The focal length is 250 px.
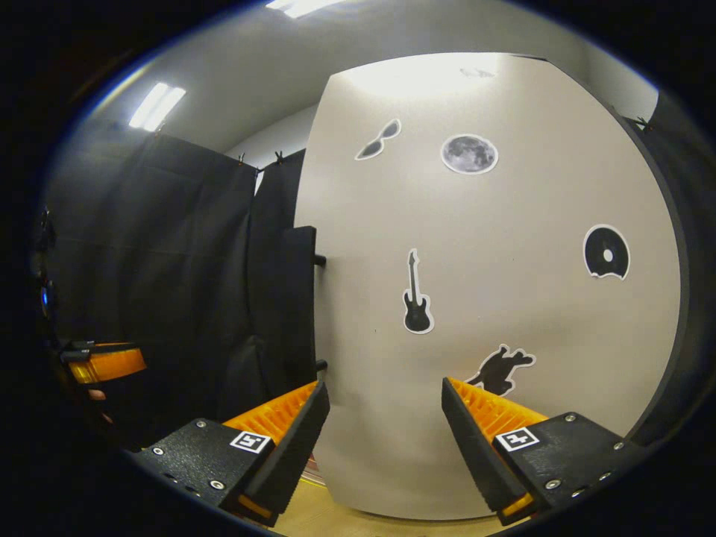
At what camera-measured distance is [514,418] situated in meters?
0.07

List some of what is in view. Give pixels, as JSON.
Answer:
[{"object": "cabinet door", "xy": [501, 298]}]

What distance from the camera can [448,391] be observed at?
11.4cm

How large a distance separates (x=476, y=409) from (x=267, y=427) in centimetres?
10.2

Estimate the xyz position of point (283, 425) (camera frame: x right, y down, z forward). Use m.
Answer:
(-0.037, 0.080, 0.084)

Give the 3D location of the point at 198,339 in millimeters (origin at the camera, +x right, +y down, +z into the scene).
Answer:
(-490, 236, 583)

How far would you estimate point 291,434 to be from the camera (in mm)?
76

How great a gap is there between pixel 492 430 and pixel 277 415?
0.10 meters

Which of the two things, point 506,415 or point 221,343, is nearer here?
point 506,415

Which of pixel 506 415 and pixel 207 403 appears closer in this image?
pixel 506 415

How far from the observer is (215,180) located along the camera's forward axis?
72.4cm

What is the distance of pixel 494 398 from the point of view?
0.09 m

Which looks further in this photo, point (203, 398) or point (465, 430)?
point (203, 398)

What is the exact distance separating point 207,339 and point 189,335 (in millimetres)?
93

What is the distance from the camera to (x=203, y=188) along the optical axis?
0.72 m

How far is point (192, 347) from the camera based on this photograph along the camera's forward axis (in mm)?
584

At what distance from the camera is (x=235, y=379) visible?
1.803ft

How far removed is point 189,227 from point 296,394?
0.83 m
